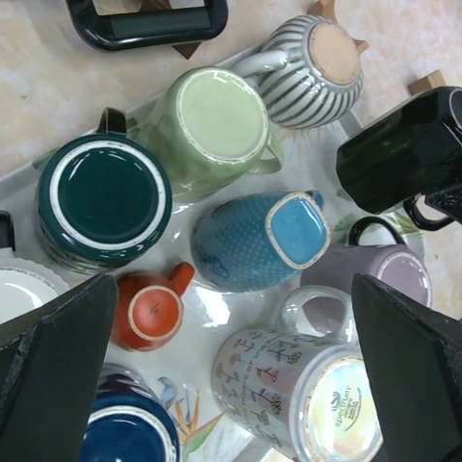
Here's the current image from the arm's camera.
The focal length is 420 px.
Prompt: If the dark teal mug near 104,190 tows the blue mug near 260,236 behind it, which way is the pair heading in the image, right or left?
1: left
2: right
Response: 1

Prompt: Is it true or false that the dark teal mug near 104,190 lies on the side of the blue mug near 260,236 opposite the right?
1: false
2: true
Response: 2

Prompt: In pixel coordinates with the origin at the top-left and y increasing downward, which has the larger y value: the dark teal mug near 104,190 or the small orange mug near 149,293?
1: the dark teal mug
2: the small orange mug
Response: 2

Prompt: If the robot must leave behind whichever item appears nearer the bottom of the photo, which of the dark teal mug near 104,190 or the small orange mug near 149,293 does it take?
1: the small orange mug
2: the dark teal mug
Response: 2

